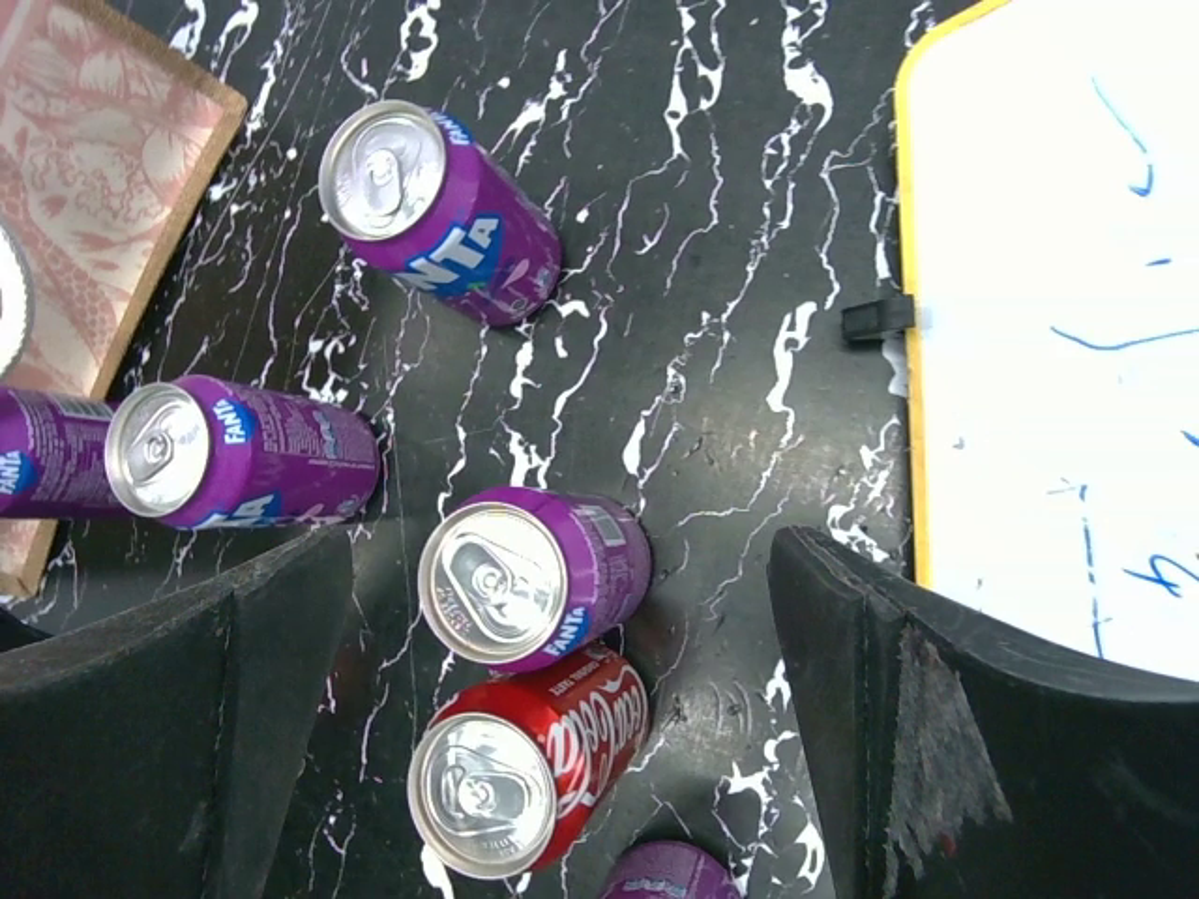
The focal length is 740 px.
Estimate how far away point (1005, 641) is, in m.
0.09
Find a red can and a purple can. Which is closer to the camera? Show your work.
Red can: pixel (518, 759), depth: about 24.0 cm
Purple can: pixel (414, 195), depth: about 26.8 cm
Compare the depths: 24.0 < 26.8
Answer: red can
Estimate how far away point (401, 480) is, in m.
0.39
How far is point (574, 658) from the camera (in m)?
0.31
